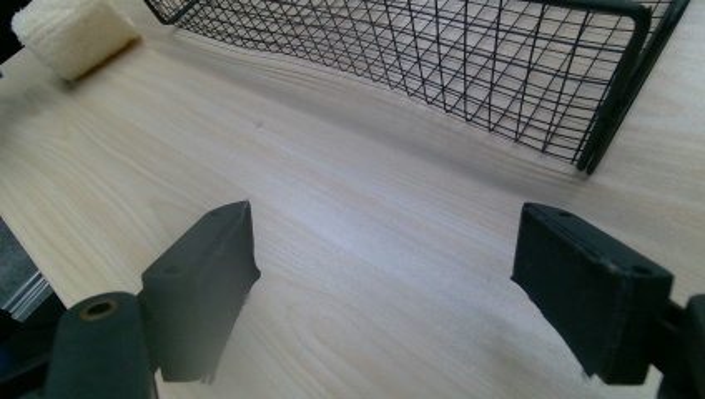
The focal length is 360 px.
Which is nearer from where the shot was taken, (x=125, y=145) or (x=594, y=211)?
(x=594, y=211)

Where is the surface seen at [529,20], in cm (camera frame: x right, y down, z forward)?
(10.7, -10.8, 21.7)

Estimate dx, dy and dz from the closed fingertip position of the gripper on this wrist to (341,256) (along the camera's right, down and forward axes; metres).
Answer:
(-0.014, 0.021, 0.059)

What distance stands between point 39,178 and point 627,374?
365mm

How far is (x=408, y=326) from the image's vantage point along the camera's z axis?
147 mm

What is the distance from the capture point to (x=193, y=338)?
0.231ft

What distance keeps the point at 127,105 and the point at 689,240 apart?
0.362 meters

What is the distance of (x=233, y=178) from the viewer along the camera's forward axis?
218mm

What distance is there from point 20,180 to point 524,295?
36.1cm

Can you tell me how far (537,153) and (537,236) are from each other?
0.310ft

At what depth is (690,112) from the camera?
15.9 centimetres

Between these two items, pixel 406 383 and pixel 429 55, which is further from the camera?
pixel 429 55

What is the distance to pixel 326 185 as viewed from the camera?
195 mm

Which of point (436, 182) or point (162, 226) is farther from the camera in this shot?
point (162, 226)

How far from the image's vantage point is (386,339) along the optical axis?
147 millimetres

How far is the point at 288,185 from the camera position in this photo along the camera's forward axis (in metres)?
0.203

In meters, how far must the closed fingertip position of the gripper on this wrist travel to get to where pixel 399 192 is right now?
0.071

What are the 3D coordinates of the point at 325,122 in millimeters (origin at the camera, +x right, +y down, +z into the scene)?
(-16, -47, 220)

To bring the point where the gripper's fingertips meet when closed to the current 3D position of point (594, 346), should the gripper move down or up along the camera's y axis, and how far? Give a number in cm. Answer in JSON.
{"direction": "down", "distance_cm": 2.3}

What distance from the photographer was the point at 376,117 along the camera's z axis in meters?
0.210

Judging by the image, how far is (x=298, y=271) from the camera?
174mm

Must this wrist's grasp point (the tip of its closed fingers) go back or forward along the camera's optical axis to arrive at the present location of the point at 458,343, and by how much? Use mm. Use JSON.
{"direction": "forward", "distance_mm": 27}

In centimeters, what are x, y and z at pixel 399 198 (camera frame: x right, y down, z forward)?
(2.4, 0.0, 17.9)

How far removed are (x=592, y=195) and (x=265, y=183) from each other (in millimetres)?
162

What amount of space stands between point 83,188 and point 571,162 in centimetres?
30.4

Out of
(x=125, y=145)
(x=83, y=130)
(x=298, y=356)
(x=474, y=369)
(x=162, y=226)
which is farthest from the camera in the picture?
(x=83, y=130)

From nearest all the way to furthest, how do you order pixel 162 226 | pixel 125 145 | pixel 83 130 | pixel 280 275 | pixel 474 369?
pixel 474 369 → pixel 280 275 → pixel 162 226 → pixel 125 145 → pixel 83 130
